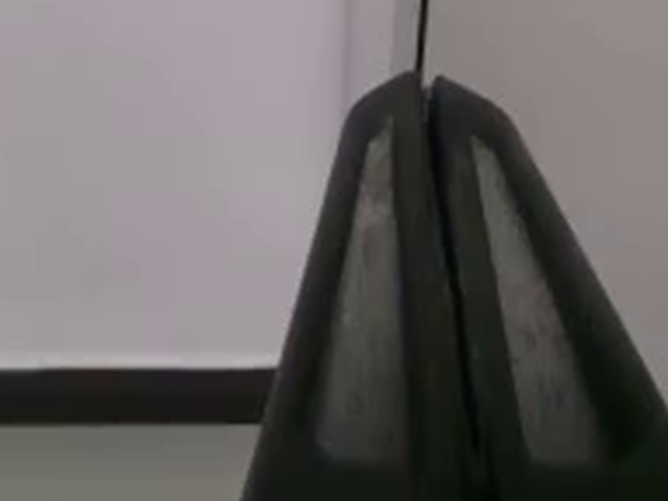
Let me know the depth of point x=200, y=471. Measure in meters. Looks like 1.011 meters.
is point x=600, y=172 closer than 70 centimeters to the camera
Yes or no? Yes.
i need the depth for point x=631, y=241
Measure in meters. It's 0.533 meters away.
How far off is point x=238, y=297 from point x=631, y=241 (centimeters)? The distance is about 48.0 centimeters.
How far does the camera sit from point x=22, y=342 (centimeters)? I'd estimate 98.2 centimeters.
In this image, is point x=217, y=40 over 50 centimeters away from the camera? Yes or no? Yes.
